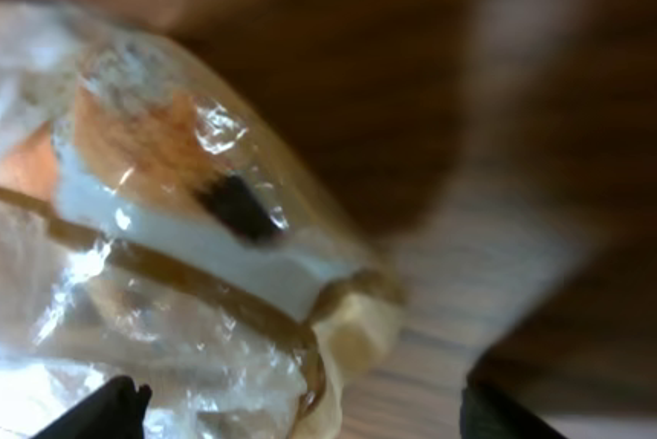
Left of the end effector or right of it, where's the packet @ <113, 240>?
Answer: left
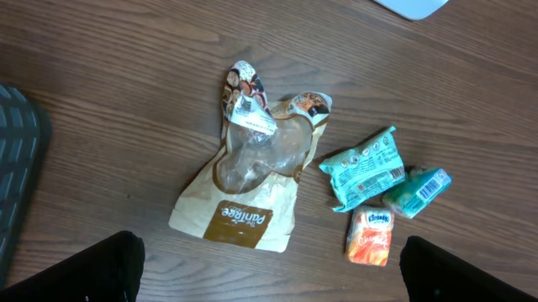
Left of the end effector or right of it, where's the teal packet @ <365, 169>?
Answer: right
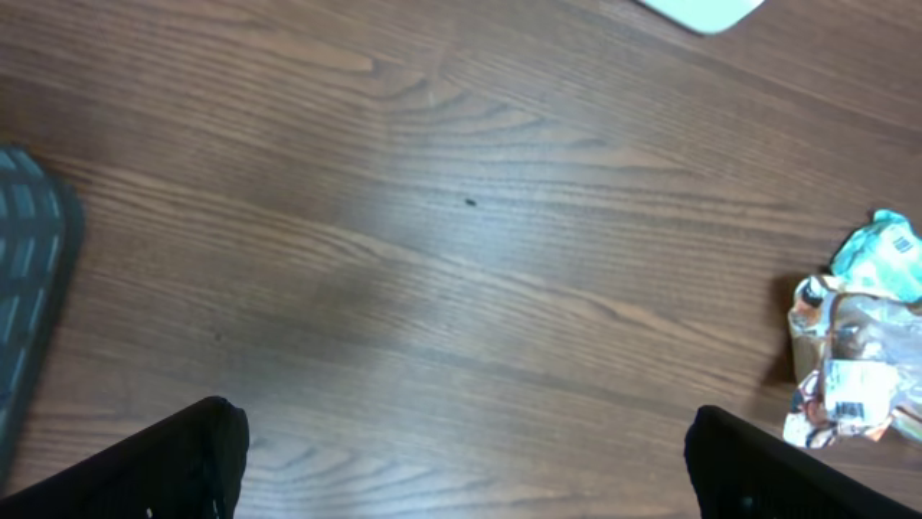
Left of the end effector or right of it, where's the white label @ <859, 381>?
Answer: right
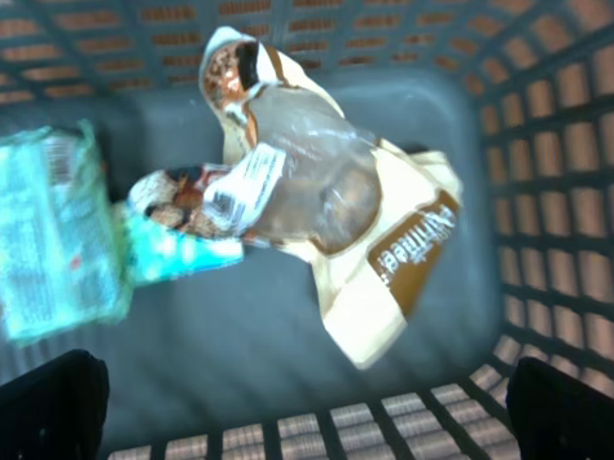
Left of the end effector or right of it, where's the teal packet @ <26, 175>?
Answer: left
